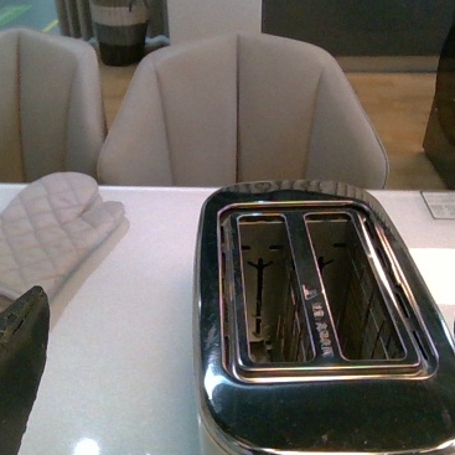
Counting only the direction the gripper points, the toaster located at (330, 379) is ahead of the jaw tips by 10.5 cm.
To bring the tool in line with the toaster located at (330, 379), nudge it right.
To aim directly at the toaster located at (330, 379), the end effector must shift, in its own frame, down.
